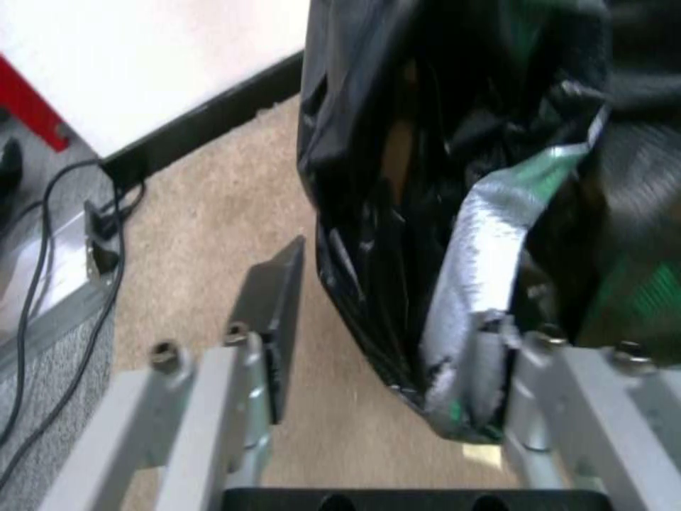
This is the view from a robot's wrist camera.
Between pixel [111, 157] and pixel [138, 336], the lens is nearest to pixel [138, 336].
Pixel [131, 147] and pixel [52, 46] are 13.6 centimetres apart.
The distance from the camera to pixel [125, 69] is 46.2 centimetres.
Relative to the camera, pixel [52, 46] sits at a depth of 42.2 centimetres.
A string stretched from pixel [267, 191] to pixel [138, 336] would measure 22.3 centimetres.
From the viewpoint of this photo, pixel [120, 343] is 45.2 centimetres away.
